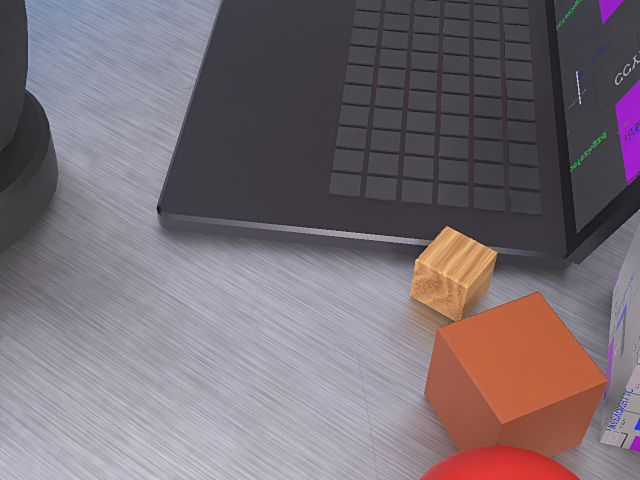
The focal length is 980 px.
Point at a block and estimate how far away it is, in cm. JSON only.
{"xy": [513, 379], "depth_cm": 39.0}
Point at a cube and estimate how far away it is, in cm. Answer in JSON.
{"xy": [452, 274], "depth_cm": 45.5}
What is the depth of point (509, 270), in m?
0.50
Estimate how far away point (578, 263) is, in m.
0.49
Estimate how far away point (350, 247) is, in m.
0.50
